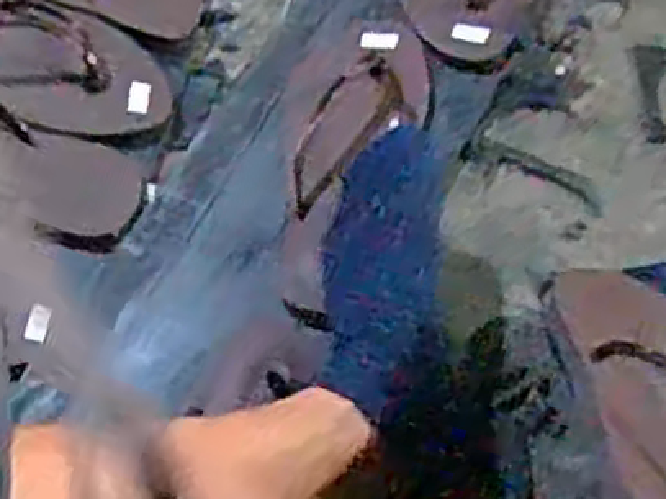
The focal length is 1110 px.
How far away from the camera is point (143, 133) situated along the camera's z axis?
0.77 metres

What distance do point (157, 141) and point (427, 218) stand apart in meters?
0.20

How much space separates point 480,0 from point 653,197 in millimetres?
191

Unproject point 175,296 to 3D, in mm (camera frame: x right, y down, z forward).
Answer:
(-98, 30, 692)

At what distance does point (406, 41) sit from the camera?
2.573 feet

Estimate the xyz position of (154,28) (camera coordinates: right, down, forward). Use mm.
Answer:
(-128, -158, 815)

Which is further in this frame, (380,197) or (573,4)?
(573,4)

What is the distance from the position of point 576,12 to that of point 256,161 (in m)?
0.26

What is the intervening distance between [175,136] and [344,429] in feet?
0.99

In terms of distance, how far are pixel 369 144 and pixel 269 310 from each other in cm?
12.8

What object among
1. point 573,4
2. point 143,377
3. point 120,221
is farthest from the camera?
point 573,4

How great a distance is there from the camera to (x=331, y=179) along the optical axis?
0.72 m

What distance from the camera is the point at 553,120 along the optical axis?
0.77 meters

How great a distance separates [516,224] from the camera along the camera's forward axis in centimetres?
72.2

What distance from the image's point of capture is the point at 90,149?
754 mm

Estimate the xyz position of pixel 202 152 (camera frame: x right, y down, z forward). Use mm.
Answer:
(-89, -65, 766)

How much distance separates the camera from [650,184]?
745mm

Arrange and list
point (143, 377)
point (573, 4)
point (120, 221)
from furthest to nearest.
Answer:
point (573, 4)
point (120, 221)
point (143, 377)

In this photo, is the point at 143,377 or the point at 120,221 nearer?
the point at 143,377

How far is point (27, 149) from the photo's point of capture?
0.74 meters

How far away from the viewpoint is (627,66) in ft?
2.62

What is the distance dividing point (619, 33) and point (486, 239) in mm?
209

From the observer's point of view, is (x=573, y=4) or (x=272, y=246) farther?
(x=573, y=4)
